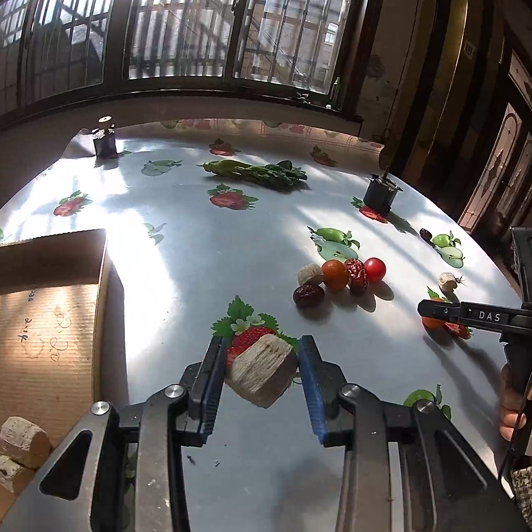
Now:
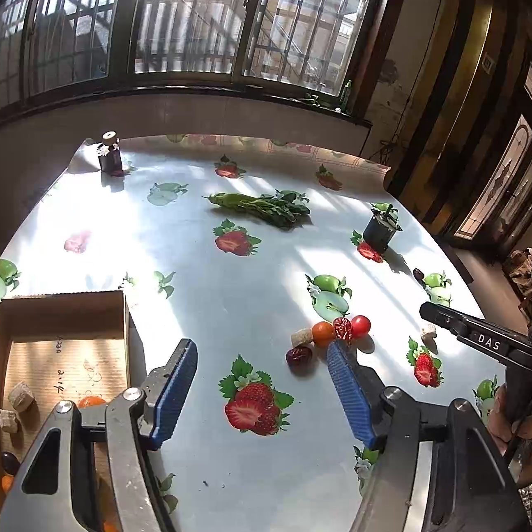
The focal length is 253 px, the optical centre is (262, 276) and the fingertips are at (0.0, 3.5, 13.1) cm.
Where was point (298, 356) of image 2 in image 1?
[307, 292]
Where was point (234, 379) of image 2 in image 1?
[231, 322]
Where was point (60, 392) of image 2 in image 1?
[23, 341]
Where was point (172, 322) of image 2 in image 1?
[159, 265]
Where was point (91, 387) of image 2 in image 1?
[58, 334]
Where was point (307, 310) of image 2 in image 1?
[313, 255]
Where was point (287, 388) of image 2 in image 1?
[296, 333]
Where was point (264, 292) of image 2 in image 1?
[263, 240]
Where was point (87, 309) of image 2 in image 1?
[67, 256]
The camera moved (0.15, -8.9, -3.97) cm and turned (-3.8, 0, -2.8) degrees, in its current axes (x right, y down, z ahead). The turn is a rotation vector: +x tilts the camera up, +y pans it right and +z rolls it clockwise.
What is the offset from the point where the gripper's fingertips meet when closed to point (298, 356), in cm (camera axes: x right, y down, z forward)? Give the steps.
In image 1: (307, 292)
Lens distortion: small
Without the rotation = (307, 292) rotated by (3.8, 0, 2.8) degrees = (306, 277)
Parallax in y = 277 - 356 = -79 px
Pixels from centre = 277 - 276 = 1 px
Depth = (focal length × move down - pixels from centre × move ahead) / parallax = (253 × (-8.9) - 1 × (-3.97)) / (-79) = (-2251.7 - (-3.97)) / (-79) = -2247.73 / (-79) = 28.5 cm
Right of the camera ≈ 4.1 cm
Down from the camera ≈ 9.4 cm
From the fingertips = (right, down, depth) - fingertips = (4.1, 9.4, 28.5) - (0.0, 3.5, 13.1) = (4.1, 5.9, 15.4) cm
Between the fingers? no
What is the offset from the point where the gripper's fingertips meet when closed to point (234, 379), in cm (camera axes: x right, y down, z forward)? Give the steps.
In image 1: (231, 322)
Lens distortion: too large to triangulate
Estimated depth ≈ 26.1 cm
Right of the camera ≈ -3.1 cm
Down from the camera ≈ 11.4 cm
From the fingertips = (right, down, depth) - fingertips = (-3.1, 11.4, 26.1) - (0.0, 3.5, 13.1) = (-3.1, 7.9, 13.0) cm
Between the fingers? no
